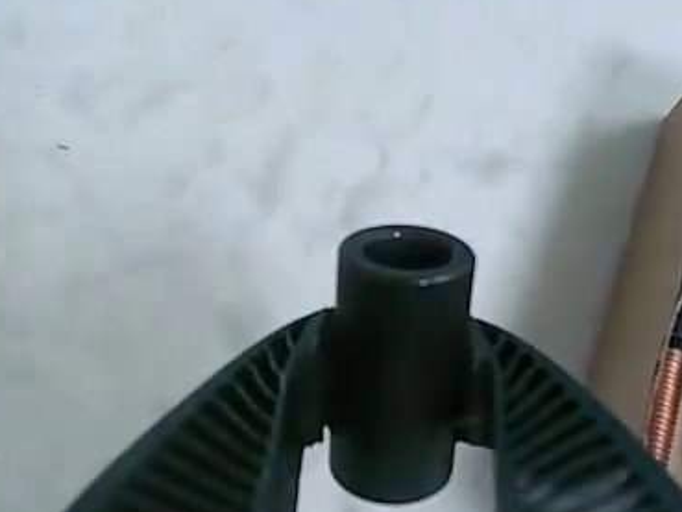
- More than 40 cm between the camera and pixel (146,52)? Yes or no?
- no
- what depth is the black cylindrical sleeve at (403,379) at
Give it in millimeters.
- 121 mm
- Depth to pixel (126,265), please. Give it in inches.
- 8.6 in
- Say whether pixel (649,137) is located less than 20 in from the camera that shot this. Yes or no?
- yes
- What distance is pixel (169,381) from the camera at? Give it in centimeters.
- 20.5 cm
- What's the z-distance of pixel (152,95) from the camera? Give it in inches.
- 9.5 in
